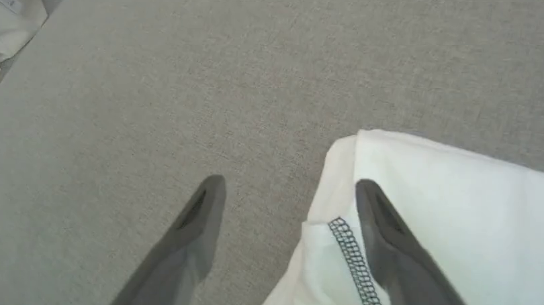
pixel [164, 287] depth value (inches):
3
pixel [73, 21] observed depth (inches):
15
pixel [91, 63] distance from lens (inches):
13
lens-to-pixel [25, 276] distance (inches):
10
pixel [380, 76] distance to camera (inches):
8
camera-to-pixel [56, 232] distance (inches):
10
pixel [113, 265] depth estimate (inches):
9
pixel [25, 276] ↔ pixel [113, 265] distance (inches):
4
